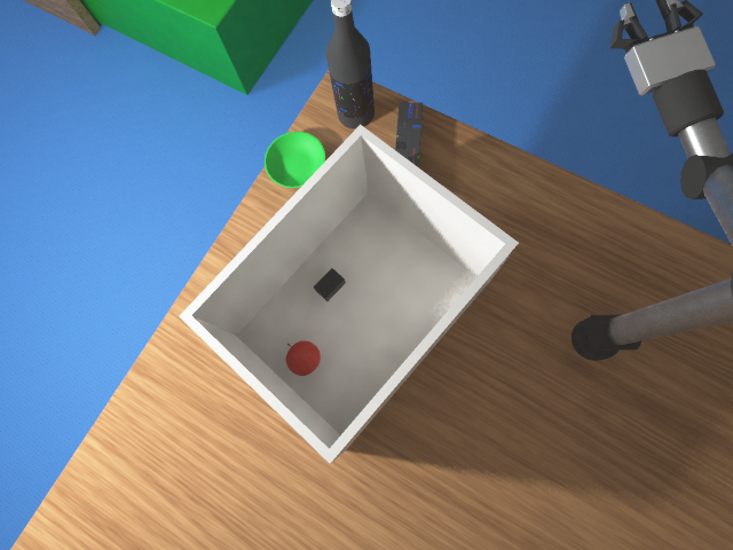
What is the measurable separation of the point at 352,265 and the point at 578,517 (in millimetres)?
565

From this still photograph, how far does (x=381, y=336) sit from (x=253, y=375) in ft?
0.945

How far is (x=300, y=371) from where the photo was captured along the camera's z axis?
87.2 centimetres

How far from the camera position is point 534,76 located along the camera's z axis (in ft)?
6.119

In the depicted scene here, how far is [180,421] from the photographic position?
91.1 cm

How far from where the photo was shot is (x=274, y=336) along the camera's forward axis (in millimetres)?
938

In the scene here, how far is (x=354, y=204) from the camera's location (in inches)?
38.68

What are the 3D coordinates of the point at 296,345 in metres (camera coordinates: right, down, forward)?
(-0.123, 0.122, 0.880)

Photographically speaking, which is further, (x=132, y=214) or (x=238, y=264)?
(x=132, y=214)

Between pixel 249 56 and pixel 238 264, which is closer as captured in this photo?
pixel 238 264

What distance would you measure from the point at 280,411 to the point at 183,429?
31.6 centimetres

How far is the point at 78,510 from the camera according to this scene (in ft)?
2.892

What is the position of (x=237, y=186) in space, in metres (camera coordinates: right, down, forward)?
(-0.466, -0.320, 1.822)

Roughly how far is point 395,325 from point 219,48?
125.4 centimetres

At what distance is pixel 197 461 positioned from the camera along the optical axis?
89.2cm

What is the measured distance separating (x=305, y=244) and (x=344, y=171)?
0.520 ft

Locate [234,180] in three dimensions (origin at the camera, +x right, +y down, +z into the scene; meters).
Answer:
(-0.481, -0.342, 1.828)

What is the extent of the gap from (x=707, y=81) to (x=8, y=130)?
7.395ft

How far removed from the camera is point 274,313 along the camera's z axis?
3.115ft

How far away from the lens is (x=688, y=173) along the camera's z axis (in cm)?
68.0
